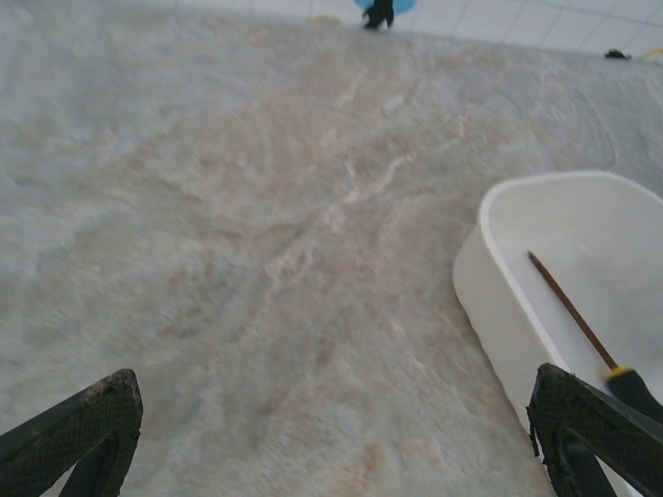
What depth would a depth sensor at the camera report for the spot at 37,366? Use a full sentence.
In camera coordinates, the spot at 37,366 has a depth of 20.5 cm.
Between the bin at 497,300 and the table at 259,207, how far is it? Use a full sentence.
The table at 259,207 and the bin at 497,300 sit about 16.8 cm from each other.
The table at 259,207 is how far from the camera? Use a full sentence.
From the look of it, the table at 259,207 is 29.0 cm from the camera.
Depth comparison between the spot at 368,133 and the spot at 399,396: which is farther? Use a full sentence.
Ranking the spot at 368,133 and the spot at 399,396 by depth, the farther comes out as the spot at 368,133.
